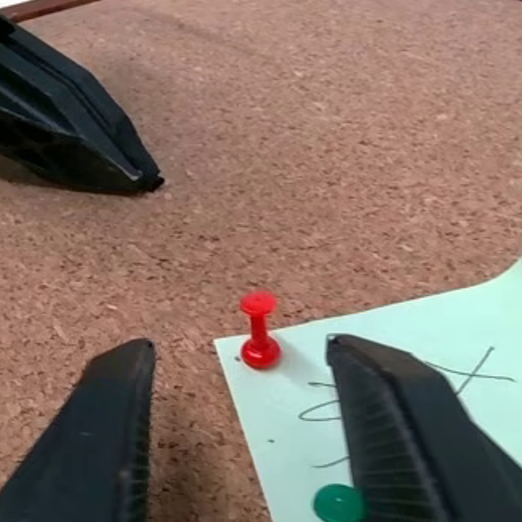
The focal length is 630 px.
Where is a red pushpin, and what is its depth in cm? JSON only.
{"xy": [260, 353], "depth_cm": 11.9}
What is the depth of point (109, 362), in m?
0.089
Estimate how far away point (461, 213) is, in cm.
15.0
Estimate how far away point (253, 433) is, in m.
0.110
